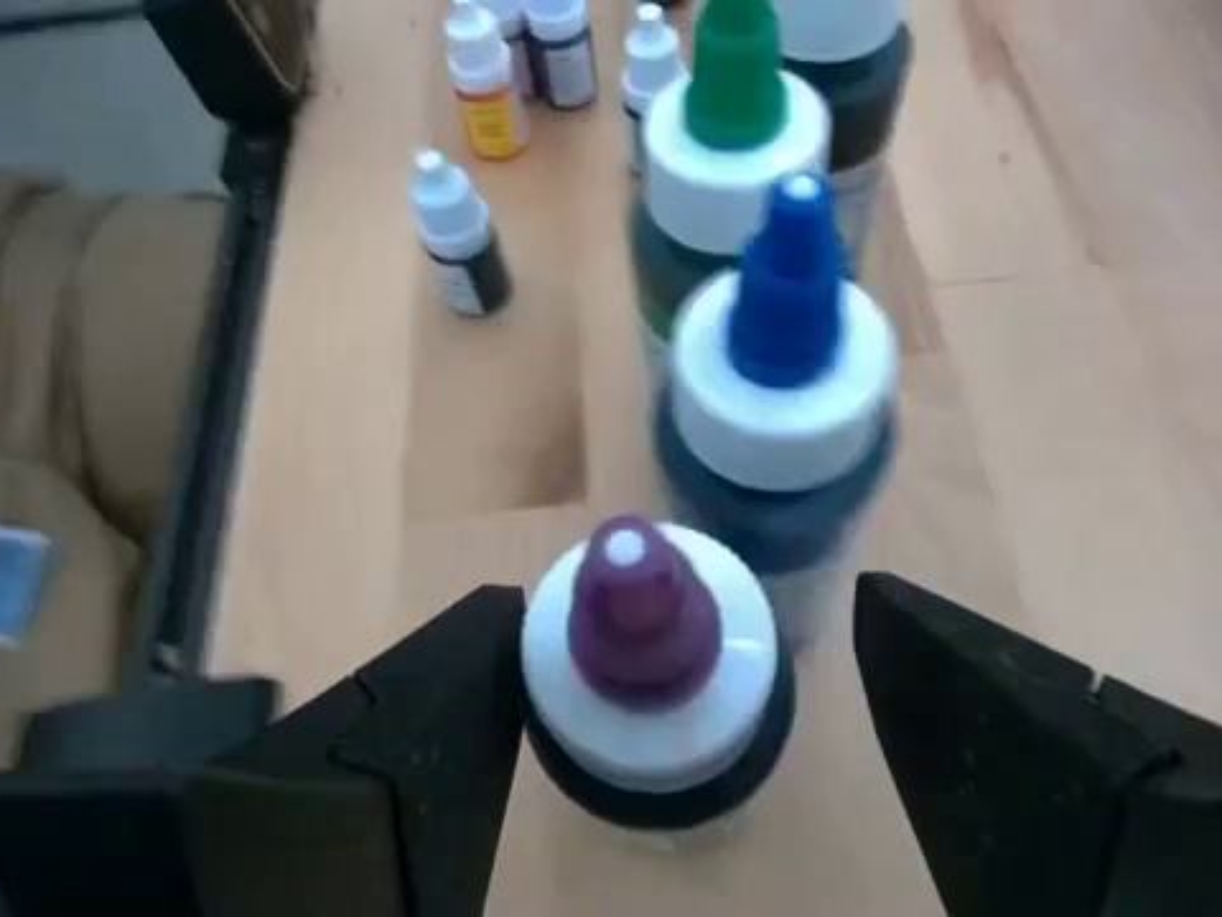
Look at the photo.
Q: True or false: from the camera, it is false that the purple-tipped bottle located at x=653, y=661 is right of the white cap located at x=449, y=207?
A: False
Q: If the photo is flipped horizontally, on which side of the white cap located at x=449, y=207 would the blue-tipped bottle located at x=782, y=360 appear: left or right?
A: Left
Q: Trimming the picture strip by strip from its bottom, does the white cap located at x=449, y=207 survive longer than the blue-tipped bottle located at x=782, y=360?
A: Yes
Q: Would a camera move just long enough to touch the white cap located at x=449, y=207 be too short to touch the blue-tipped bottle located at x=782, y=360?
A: No
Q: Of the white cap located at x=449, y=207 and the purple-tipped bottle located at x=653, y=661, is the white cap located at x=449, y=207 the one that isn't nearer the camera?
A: Yes
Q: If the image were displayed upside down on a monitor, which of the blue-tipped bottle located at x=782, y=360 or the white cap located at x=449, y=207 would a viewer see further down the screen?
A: The white cap
